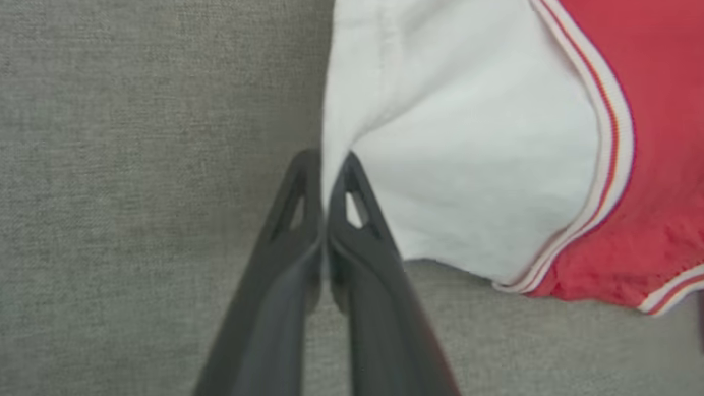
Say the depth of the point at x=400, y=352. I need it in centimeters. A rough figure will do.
7
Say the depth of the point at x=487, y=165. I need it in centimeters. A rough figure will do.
15
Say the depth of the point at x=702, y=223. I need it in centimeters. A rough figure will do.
24
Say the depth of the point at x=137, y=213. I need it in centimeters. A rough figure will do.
15
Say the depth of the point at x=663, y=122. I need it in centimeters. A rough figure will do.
19
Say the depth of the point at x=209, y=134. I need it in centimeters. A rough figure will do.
16
